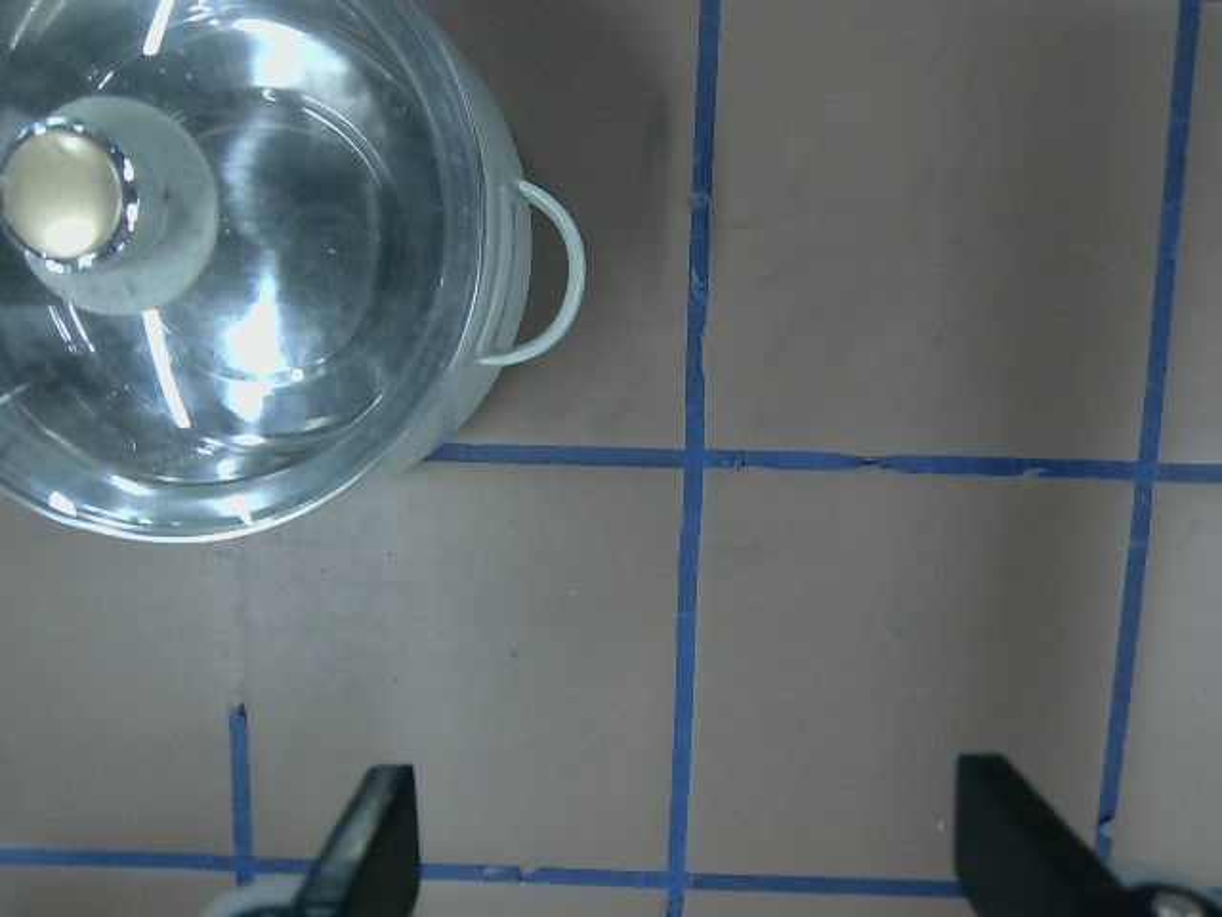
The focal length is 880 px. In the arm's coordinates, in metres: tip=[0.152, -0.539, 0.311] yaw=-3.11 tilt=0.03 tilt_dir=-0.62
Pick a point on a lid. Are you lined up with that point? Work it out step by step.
Lid: pixel (222, 325)
Going straight down, the gripper lands at: (655, 524)
Error right in the image ≈ -0.182 m
Error up in the image ≈ 0.102 m
Image right, in the arm's axes = (cos(yaw), sin(yaw)) = (cos(-3.11), sin(-3.11)) = (-1.000, -0.032)
Image up, in the arm's axes = (-sin(yaw), cos(yaw)) = (0.032, -1.000)
Move = error right · image right + error up · image up = -0.182 · (-1.000, -0.032) + 0.102 · (0.032, -1.000) = (0.185, -0.096) m
Goal = tip + move = (0.152, -0.539) + (0.185, -0.096) = (0.337, -0.635) m
Length of the move = √(0.185² + (-0.096)²) = 0.208 m
Lined up (within 0.02 m)? 0.208 ≥ 0.02, so no
